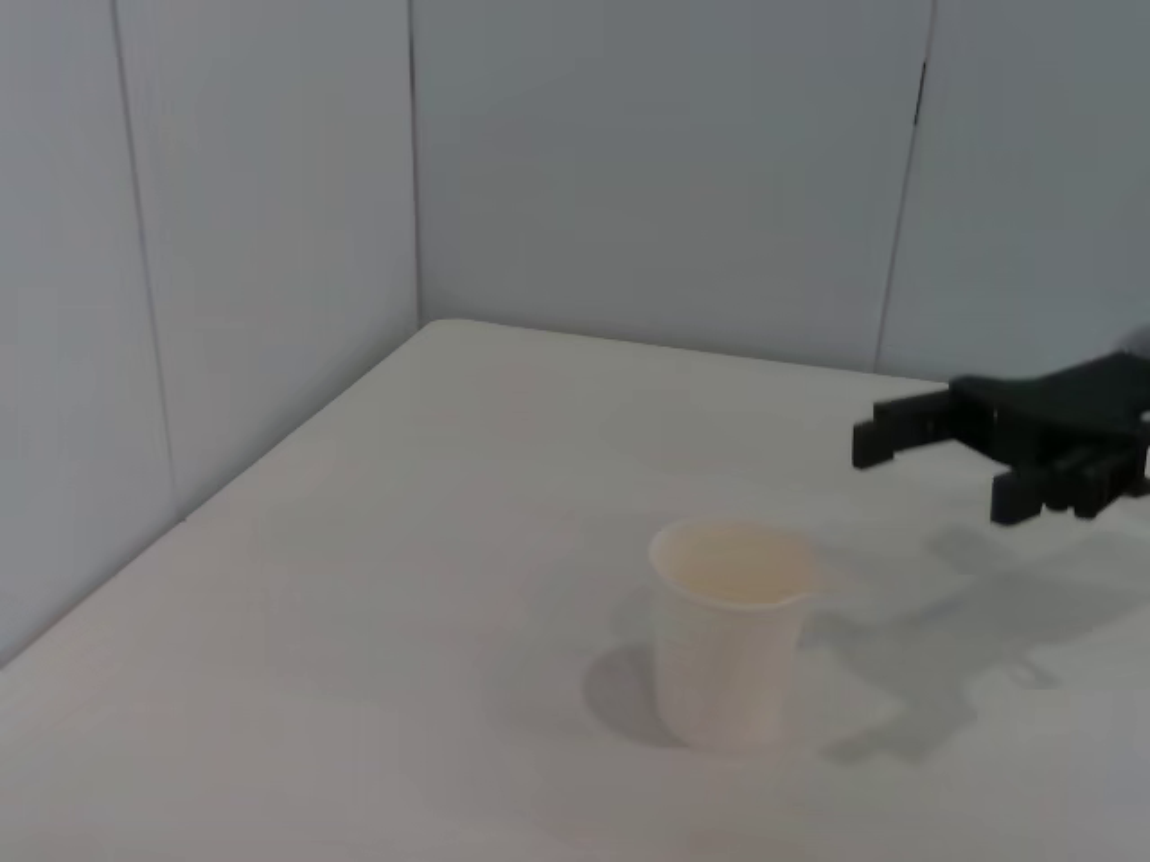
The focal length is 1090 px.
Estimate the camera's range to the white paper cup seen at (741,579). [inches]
It's roughly 19.3 inches from the lens.
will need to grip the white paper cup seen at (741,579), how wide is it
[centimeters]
My estimate is 5.7 centimeters.
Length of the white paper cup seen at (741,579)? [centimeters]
Roughly 9.9 centimeters at its longest.
